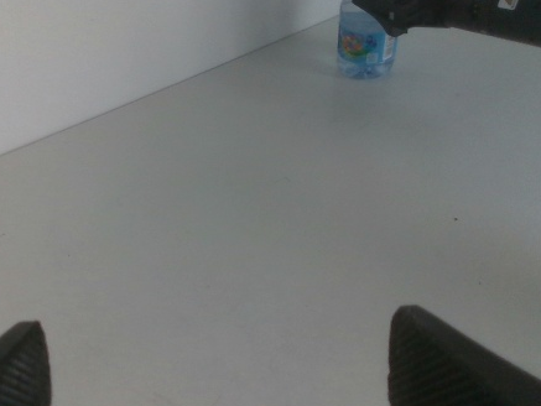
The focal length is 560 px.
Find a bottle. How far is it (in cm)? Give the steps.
Position in the image: (368, 45)
Edge pixels: (338, 33), (385, 33)
Apparent span = 385 - 338 = 47 px
Real span ~ 5.2 cm
Distance = focal length * real span / apparent span = 560 * 5.2 / 47 = 62.0 cm
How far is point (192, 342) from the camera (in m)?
0.436
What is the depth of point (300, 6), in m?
0.702
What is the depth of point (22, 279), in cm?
50.3
